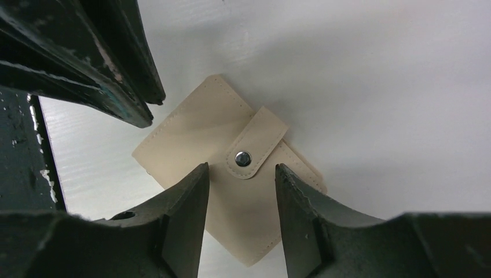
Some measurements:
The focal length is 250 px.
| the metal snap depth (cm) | 15.2 |
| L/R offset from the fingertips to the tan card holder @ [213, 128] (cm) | 1.8 to the left |
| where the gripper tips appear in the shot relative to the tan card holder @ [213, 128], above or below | below |
